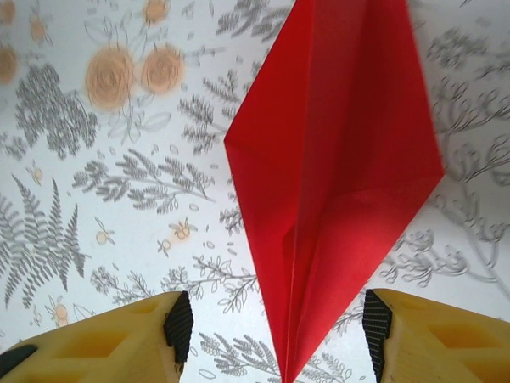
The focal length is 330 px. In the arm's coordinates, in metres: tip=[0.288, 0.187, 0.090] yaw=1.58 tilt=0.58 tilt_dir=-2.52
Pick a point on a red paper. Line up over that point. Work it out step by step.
Red paper: pixel (367, 115)
Where the gripper would land: (319, 264)
Error right in the image ≈ 0.021 m
Error up in the image ≈ 0.065 m
Image right, in the arm's axes = (cos(yaw), sin(yaw)) = (cos(1.58), sin(1.58)) = (-0.009, 1.000)
Image up, in the arm's axes = (-sin(yaw), cos(yaw)) = (-1.000, -0.009)
Move = error right × image right + error up × image up = 0.021 × (-0.009, 1.000) + 0.065 × (-1.000, -0.009) = (-0.065, 0.020) m
Goal = tip + move = (0.288, 0.187) + (-0.065, 0.020) = (0.223, 0.207) m
Length of the move = √((-0.065)² + 0.020²) = 0.068 m
Lined up to begin with (within 0.02 m)? 0.068 ≥ 0.02, so no
